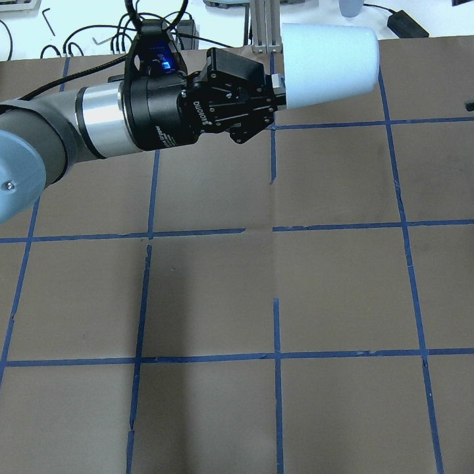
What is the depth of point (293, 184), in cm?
92.0
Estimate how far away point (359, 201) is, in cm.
90.0
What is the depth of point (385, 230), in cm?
86.8
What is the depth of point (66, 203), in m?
0.938
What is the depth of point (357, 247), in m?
0.862
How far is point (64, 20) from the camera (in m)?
1.271
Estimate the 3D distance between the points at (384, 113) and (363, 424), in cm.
62.6
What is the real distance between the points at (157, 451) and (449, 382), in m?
0.485
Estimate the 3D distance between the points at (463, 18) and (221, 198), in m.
0.818
